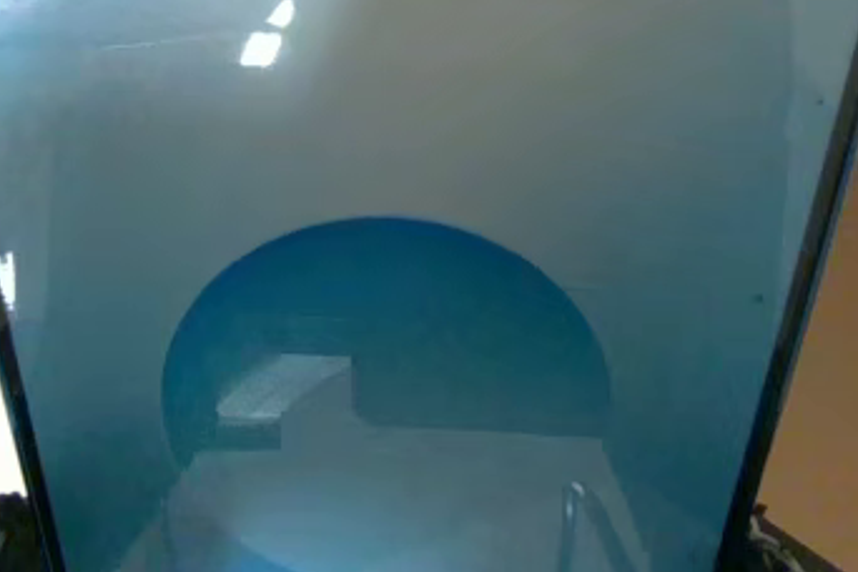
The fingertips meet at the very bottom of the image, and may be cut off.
> Looking at this photo, what's the depth of the phone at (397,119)? No need to be exact. Tell me briefly.
Roughly 72 mm from the viewpoint.
> In end-effector terms, how much left/right and up/down until the tool tip points at the phone? No need to be exact. Reply in plain English.
0 mm right and 52 mm up to line up with the phone.
